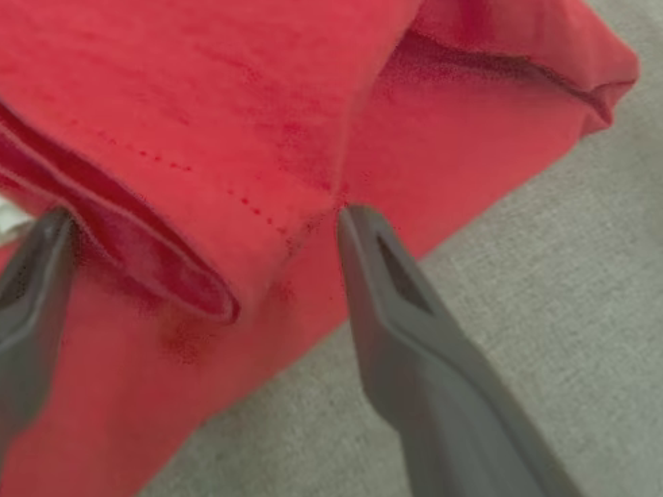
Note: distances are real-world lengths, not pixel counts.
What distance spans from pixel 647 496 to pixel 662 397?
32 mm

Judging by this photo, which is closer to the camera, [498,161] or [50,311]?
[50,311]

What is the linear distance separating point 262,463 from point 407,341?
48mm

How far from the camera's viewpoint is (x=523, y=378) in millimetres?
166

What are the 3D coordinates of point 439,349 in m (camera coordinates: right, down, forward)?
(0.013, 0.012, 0.086)

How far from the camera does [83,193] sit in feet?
0.324

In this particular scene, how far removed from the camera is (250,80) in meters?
0.115

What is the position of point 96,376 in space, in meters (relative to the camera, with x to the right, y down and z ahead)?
(-0.039, 0.021, 0.105)

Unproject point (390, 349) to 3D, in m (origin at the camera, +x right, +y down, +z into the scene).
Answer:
(0.007, 0.013, 0.089)

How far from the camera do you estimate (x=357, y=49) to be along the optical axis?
12.0 centimetres

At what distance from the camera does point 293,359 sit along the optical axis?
5.18 inches

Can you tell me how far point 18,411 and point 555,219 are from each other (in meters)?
0.162

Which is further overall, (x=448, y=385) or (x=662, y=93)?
(x=662, y=93)

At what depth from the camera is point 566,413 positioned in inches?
6.62

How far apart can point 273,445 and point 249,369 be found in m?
0.014

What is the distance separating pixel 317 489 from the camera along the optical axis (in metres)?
0.124

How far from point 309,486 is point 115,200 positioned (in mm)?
64

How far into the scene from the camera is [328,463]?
128mm

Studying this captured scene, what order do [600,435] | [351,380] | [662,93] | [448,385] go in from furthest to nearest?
[662,93] → [600,435] → [351,380] → [448,385]

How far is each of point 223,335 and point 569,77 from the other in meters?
0.144

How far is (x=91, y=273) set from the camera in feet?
0.361

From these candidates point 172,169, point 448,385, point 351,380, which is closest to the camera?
point 448,385

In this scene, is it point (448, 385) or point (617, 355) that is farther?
point (617, 355)
